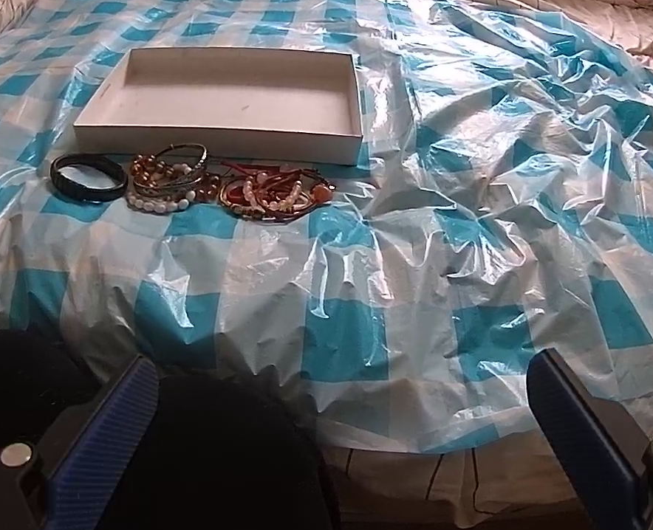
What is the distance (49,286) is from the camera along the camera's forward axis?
0.276 meters

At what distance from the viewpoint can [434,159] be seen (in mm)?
426

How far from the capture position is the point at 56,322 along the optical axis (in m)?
0.268

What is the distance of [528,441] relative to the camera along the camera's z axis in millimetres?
244

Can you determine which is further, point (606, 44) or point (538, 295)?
point (606, 44)

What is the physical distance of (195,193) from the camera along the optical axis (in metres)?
0.382

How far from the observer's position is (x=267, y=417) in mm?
239

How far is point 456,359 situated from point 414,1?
31.48 inches

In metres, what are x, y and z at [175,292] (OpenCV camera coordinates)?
(-0.099, 0.019, 0.288)

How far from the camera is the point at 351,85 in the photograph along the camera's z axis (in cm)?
50.5

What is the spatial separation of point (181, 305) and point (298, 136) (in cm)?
20.4

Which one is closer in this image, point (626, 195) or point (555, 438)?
point (555, 438)

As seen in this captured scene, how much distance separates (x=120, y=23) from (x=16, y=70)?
0.218 m

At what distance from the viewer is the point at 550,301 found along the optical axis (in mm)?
301

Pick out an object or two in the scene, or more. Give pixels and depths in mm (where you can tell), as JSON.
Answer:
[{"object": "blue-checked plastic sheet", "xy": [487, 217], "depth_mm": 380}, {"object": "black bangle", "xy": [89, 176]}, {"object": "empty white box", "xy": [221, 106], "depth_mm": 483}]

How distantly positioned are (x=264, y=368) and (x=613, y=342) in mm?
236

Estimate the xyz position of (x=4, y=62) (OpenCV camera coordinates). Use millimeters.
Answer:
(-509, -304, 526)

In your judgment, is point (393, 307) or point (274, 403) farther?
point (393, 307)
